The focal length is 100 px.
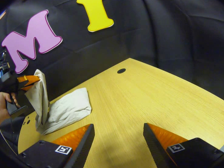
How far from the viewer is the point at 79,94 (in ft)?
1.517

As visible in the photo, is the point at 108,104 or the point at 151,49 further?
the point at 151,49

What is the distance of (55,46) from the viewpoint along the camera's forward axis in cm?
46.2

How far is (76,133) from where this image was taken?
0.113 m

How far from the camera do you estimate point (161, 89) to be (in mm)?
324

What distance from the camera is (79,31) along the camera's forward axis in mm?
483

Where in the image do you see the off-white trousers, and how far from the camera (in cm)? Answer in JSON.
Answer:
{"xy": [65, 109], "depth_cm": 39.5}

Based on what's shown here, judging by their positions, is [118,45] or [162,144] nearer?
[162,144]

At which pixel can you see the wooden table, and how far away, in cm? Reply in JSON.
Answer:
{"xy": [153, 99], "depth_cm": 30.8}

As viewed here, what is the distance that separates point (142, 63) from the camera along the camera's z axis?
22.39 inches

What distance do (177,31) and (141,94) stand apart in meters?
0.571

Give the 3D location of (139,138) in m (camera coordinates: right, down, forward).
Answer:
(0.071, 0.164, 0.214)

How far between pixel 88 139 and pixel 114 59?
2.139ft

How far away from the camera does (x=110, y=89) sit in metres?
0.473

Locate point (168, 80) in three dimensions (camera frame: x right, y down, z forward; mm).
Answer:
(228, -14, 346)

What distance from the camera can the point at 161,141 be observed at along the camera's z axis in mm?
83

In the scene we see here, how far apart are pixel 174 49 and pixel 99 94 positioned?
0.613 m

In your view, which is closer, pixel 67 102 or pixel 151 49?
pixel 67 102

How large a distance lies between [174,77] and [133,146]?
33.0 centimetres
